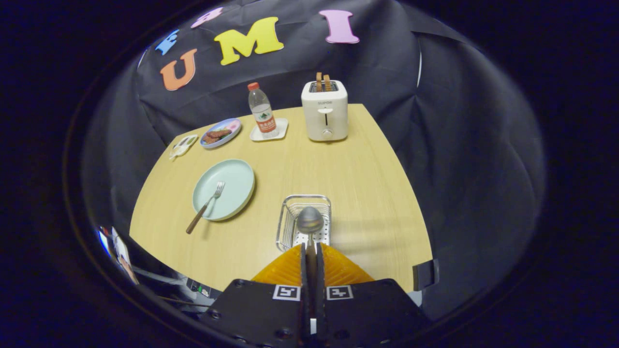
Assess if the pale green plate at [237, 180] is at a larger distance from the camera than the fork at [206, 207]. Yep.
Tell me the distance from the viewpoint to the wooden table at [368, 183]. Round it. 35 centimetres.
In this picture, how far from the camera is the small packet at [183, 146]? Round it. 57 centimetres.
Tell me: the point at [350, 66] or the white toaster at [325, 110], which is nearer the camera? The white toaster at [325, 110].
